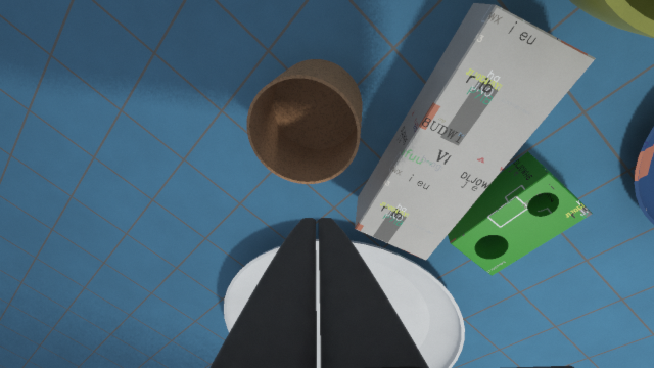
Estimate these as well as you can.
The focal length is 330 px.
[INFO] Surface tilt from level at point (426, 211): 0°
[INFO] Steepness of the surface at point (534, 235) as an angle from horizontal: 0°
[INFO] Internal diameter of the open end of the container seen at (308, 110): 5 centimetres
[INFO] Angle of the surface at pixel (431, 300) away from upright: 70°
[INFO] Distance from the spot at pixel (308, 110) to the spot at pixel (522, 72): 11 centimetres
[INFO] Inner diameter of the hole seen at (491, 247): 2 centimetres
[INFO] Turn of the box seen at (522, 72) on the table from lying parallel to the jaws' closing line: 67°
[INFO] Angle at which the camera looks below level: 59°
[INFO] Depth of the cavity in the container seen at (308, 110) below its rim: 4 centimetres
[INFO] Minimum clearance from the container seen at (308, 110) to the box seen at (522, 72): 2 centimetres
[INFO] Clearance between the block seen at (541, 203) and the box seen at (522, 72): 1 centimetre
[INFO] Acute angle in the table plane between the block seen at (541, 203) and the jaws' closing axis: 52°
